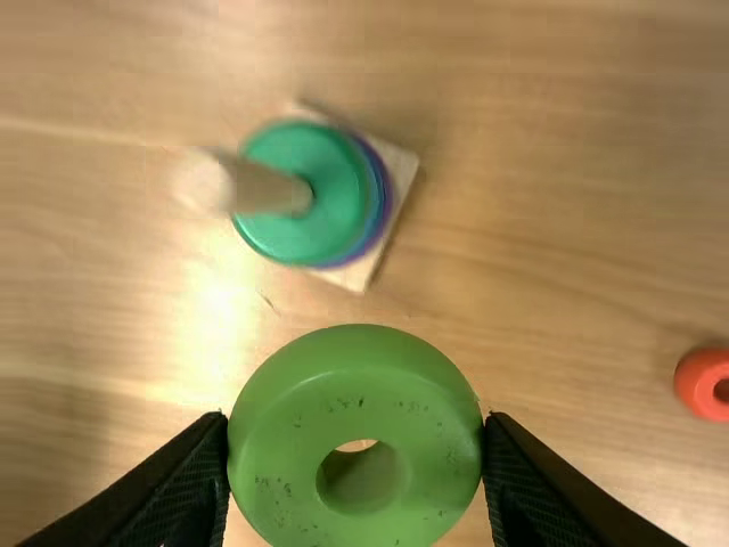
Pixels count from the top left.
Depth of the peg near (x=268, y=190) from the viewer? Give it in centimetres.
11.1
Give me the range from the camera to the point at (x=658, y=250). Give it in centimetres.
26.2
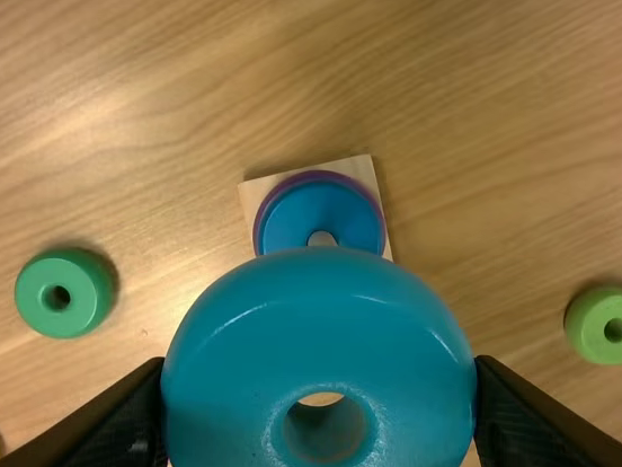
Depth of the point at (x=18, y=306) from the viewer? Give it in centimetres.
27.5
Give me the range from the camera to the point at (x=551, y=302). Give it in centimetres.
30.4
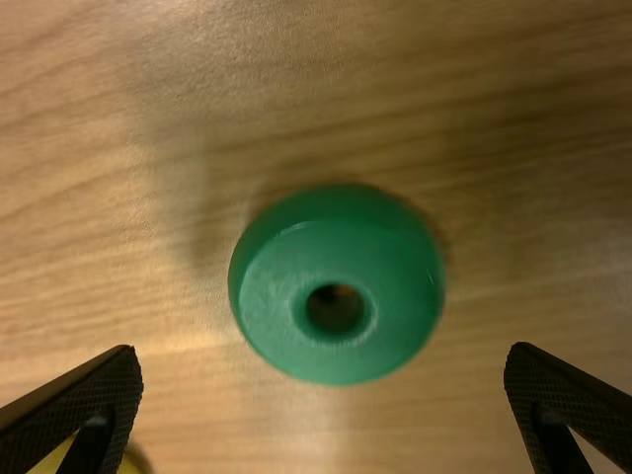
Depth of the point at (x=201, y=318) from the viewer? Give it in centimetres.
12.5
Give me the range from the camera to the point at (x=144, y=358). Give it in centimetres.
13.4
